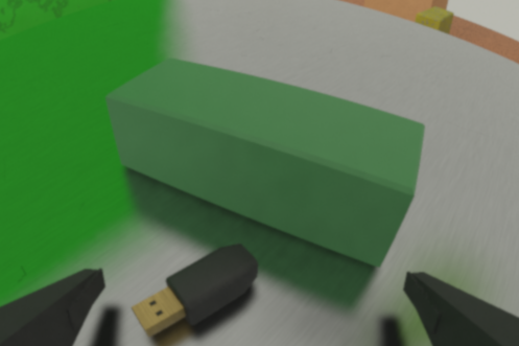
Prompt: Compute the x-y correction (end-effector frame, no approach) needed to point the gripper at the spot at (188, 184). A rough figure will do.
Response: Move 1 in left and 1 in up to align with the spot at (188, 184).

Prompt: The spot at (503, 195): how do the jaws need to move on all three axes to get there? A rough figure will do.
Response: Roughly 5 in right, 0 in up and 2 in forward.

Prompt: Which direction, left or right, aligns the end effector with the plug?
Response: I'd say left.

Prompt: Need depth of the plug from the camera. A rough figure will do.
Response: Close to 3 in.

